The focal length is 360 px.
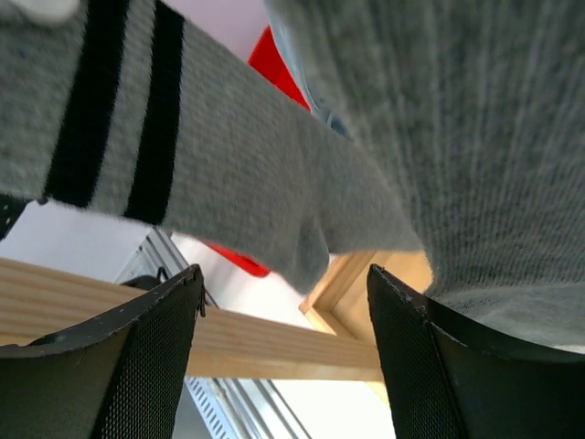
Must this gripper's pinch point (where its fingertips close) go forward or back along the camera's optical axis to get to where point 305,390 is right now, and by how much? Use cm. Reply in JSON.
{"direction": "forward", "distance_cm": 33.1}

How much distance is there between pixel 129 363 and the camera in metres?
0.082

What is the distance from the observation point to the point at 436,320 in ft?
0.293

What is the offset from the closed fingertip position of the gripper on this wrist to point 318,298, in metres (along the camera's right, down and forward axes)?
(0.037, 0.078, 0.312)

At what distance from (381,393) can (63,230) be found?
26.81 inches

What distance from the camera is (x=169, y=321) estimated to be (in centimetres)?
11.0

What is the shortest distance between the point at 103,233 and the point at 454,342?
0.837 m

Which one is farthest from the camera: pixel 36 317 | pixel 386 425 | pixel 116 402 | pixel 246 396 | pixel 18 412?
pixel 246 396

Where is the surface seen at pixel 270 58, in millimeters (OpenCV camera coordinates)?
(-45, -332, 721)

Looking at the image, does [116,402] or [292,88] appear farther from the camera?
[292,88]

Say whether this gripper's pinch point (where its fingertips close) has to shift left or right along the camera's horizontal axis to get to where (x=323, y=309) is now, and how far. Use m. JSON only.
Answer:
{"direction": "right", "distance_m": 0.044}

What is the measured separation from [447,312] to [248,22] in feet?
2.600

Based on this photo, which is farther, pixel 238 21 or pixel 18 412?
pixel 238 21

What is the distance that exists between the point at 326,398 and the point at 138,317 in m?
0.430

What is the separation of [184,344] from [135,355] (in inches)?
1.57

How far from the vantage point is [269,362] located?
0.723ft

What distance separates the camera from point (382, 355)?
0.127 metres

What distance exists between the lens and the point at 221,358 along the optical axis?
191 mm

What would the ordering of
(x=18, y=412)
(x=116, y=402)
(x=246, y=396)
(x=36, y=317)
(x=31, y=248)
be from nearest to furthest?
(x=18, y=412), (x=116, y=402), (x=36, y=317), (x=246, y=396), (x=31, y=248)

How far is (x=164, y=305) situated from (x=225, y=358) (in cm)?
10.2

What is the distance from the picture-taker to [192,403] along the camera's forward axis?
0.588 metres

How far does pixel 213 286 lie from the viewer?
65.8cm

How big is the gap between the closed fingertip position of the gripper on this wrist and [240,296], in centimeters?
47.9

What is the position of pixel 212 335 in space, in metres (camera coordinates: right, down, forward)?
(-0.045, 0.063, 0.201)

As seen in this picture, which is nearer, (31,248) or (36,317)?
(36,317)

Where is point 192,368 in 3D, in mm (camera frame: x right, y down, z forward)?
(-51, 75, 183)

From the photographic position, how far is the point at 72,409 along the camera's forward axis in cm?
6.2
